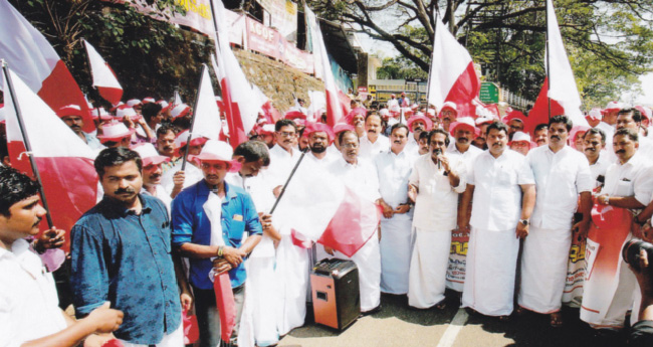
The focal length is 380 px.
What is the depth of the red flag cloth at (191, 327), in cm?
260.9
